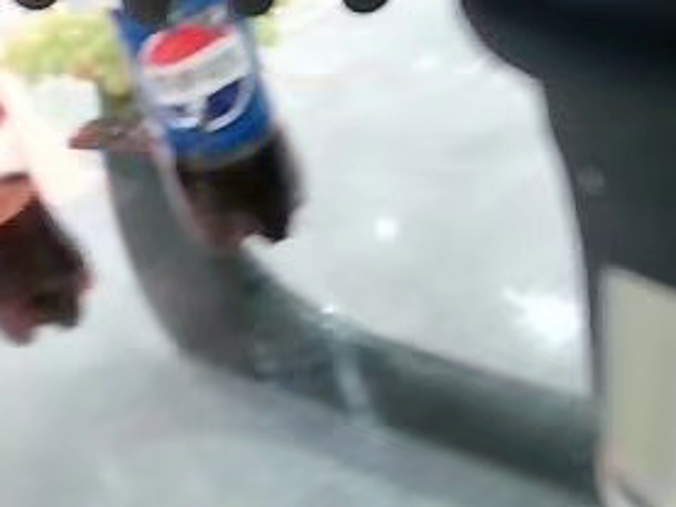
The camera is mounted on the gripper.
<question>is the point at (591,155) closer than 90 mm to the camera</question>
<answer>yes</answer>
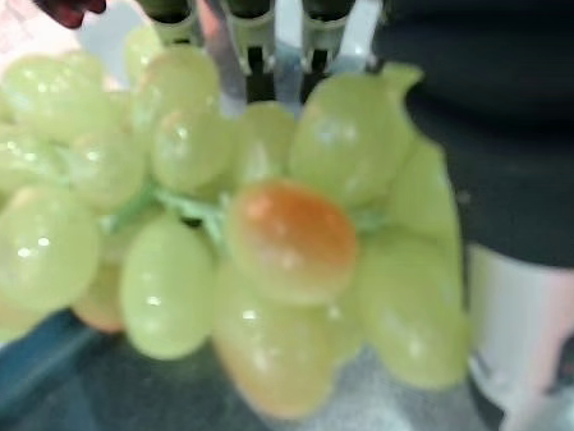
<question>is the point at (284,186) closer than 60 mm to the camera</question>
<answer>no</answer>
